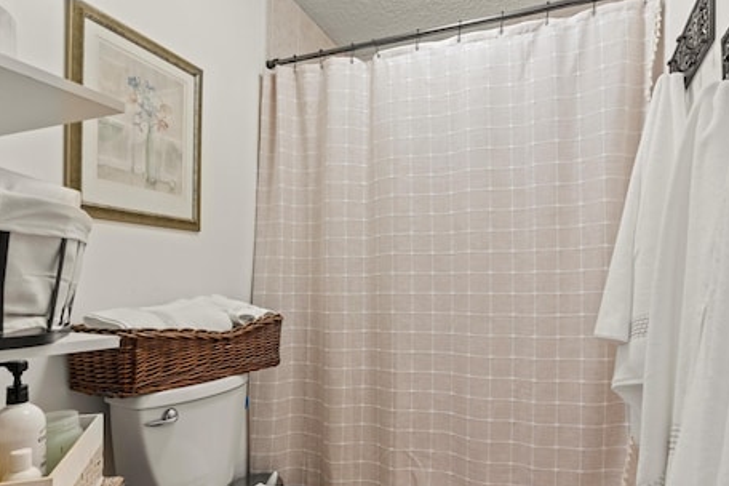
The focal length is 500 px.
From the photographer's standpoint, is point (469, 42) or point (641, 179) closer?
point (641, 179)

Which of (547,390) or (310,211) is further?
(310,211)

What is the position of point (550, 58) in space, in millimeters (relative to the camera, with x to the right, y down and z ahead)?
(615, -604, 1656)

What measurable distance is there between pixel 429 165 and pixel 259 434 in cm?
122

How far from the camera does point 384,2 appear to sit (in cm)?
226

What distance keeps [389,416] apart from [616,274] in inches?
38.1

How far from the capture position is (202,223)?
178 cm

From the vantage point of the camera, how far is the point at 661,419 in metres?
0.81

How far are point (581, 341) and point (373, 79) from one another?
1209mm

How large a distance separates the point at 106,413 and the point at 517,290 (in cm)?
131

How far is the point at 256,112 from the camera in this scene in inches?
82.7

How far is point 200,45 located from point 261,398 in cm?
131

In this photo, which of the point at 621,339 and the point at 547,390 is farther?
the point at 547,390

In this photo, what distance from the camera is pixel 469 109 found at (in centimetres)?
176

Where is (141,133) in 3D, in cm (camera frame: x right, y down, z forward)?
(-67, -33, 155)

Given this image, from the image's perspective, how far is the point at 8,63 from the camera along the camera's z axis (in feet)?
2.44

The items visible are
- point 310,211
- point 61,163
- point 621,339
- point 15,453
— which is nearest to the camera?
point 15,453

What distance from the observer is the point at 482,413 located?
1653mm

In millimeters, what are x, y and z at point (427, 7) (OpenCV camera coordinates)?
(286, -1047, 2283)

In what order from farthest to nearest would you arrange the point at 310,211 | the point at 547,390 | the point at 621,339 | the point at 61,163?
the point at 310,211 > the point at 547,390 > the point at 61,163 > the point at 621,339

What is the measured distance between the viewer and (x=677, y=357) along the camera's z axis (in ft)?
2.67

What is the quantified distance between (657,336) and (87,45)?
5.02 ft

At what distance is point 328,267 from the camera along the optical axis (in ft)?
6.25
